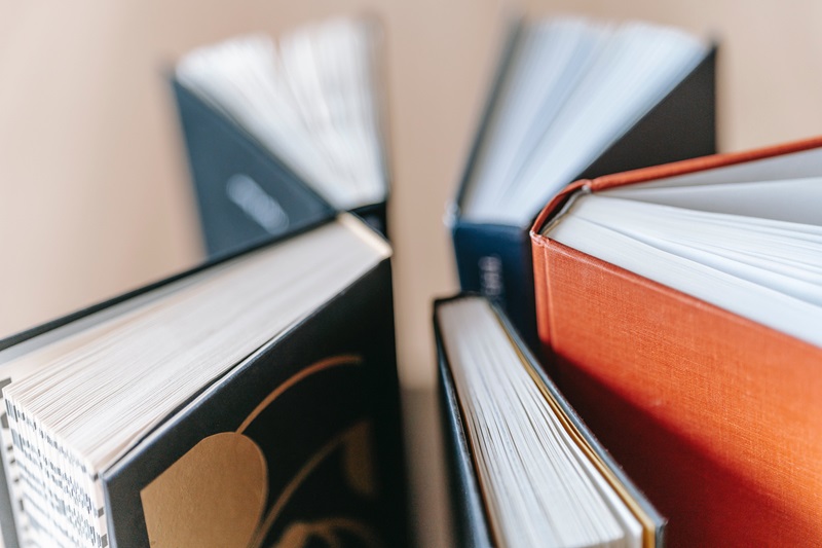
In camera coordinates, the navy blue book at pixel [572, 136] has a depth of 41.8 cm.
